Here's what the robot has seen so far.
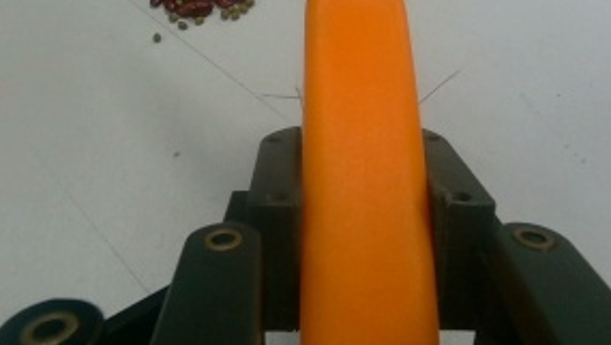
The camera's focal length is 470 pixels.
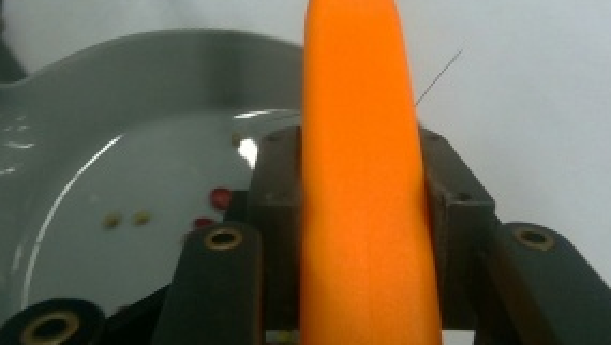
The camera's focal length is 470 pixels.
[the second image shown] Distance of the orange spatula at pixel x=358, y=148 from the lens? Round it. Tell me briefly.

Maybe 9 cm.

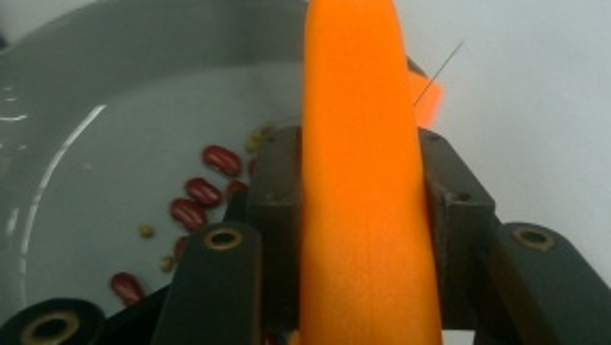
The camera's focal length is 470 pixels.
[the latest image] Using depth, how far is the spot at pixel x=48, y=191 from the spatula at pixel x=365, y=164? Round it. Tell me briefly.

Roughly 15 cm.

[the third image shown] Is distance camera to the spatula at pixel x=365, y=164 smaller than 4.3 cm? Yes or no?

No.

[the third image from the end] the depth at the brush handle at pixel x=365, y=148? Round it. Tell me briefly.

I'd say 9 cm.

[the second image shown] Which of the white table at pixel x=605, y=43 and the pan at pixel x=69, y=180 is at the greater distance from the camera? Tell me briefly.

The white table is more distant.

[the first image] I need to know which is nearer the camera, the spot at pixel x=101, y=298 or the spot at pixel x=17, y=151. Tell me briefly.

The spot at pixel x=101, y=298 sits closer.

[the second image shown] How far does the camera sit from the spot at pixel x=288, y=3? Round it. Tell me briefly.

25 cm, roughly.

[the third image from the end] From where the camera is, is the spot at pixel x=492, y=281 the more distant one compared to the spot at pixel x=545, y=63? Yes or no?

No.

